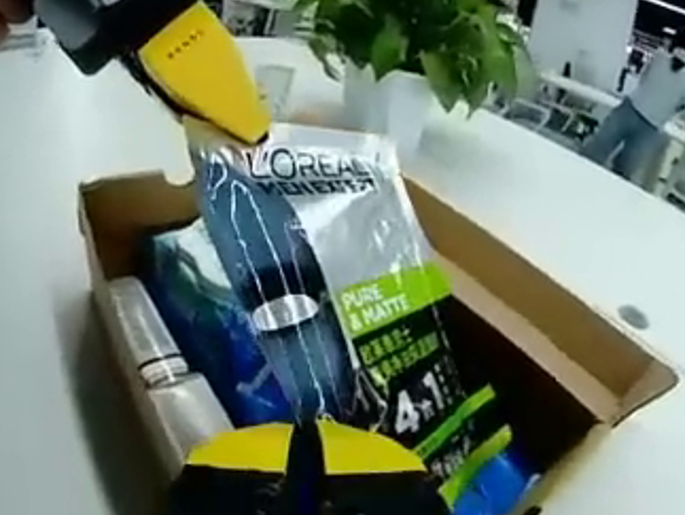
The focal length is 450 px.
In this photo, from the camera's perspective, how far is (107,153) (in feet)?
1.62

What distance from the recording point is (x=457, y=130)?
0.87m

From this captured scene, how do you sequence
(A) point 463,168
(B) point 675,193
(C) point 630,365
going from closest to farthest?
(C) point 630,365, (A) point 463,168, (B) point 675,193

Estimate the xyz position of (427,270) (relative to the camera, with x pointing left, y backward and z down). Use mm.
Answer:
(-34, -179, 5)

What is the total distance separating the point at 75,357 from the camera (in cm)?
24.3

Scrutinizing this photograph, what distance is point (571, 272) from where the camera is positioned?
460mm

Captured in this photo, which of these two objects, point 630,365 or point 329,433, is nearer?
point 329,433

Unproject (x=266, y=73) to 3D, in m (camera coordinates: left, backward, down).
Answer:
(0.124, -0.694, -0.306)

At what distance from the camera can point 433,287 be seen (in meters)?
0.18

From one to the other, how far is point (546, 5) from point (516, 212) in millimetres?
5455

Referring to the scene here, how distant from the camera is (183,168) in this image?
1.617 feet

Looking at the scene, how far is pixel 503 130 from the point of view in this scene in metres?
0.98

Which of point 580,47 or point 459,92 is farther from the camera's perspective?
point 580,47

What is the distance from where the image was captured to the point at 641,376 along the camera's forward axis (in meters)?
0.27

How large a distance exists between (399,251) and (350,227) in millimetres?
24

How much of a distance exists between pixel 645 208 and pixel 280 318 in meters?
0.86

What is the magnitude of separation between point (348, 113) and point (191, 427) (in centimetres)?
60.8

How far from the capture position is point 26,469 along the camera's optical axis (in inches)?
6.74

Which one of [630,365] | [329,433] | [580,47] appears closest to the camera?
[329,433]

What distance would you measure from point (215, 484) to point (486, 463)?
0.14 metres

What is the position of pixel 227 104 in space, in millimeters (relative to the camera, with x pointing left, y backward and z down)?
(35, -129, -47)

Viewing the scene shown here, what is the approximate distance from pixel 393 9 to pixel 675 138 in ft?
9.71
